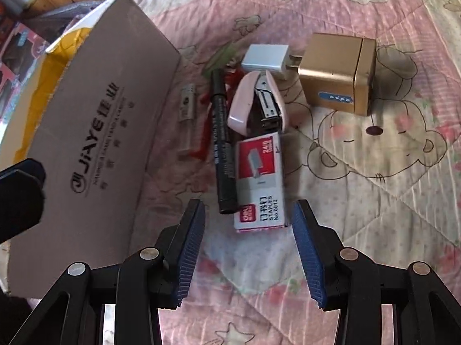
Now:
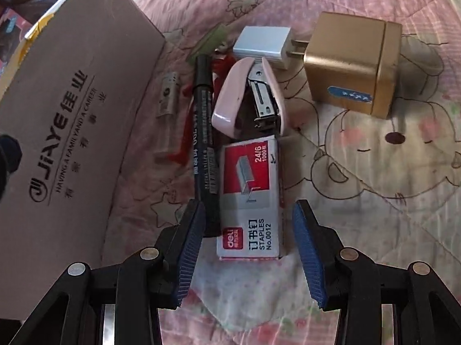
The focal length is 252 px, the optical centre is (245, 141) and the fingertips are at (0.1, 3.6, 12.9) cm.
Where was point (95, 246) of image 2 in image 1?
[125, 233]
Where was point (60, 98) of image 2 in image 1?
[96, 105]
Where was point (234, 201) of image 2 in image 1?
[247, 184]
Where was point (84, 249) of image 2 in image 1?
[116, 235]
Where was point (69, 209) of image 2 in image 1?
[104, 199]
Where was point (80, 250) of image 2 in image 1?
[112, 236]
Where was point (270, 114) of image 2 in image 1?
[274, 115]
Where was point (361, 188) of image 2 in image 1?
[348, 170]
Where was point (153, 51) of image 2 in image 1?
[171, 65]
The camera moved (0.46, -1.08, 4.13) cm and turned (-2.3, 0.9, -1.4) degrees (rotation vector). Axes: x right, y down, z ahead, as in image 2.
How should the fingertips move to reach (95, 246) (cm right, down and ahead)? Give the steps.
Match in image 1: (125, 233)
Lens distortion: too large to triangulate
Depth by eye: about 16.7 cm
Right of the camera: about -12.3 cm
Down from the camera: about 8.7 cm
Offset = (right, down, depth) - fingertips = (-12.3, 8.7, 16.7) - (0.1, 3.6, 12.9) = (-12.4, 5.1, 3.8) cm
Between the fingers? no
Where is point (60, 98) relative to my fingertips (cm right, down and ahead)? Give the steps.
Match in image 1: (96, 105)
Lens distortion: too large to triangulate
Depth by eye: about 14.8 cm
Right of the camera: about -13.8 cm
Down from the camera: about -3.2 cm
Offset = (right, down, depth) - fingertips = (-13.8, -3.2, 14.8) - (0.1, 3.6, 12.9) = (-13.9, -6.8, 1.9) cm
Between the fingers? no
